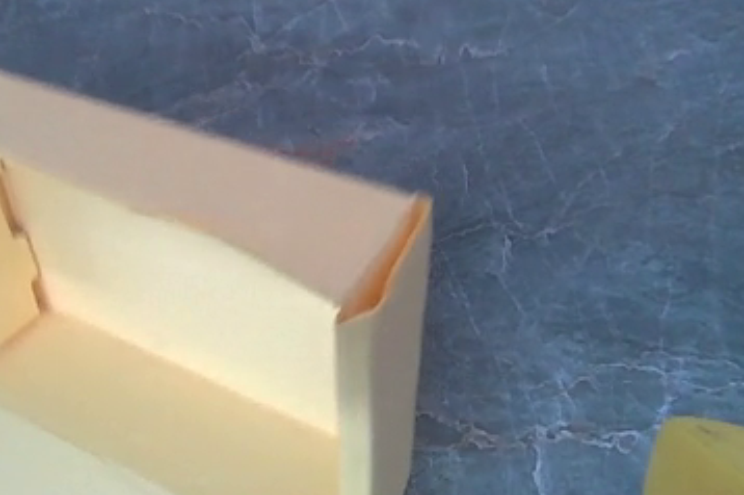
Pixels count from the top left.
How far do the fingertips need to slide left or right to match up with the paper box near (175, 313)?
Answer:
Measured sideways from the fingers, the position of the paper box is 3 centimeters to the left.
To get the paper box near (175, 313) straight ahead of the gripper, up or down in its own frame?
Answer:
In the tool frame, the vertical direction toward the paper box near (175, 313) is down.
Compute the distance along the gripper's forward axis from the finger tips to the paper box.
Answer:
Ignoring sideways offset, the paper box is ahead of the fingertips along the tool axis by 14 centimeters.
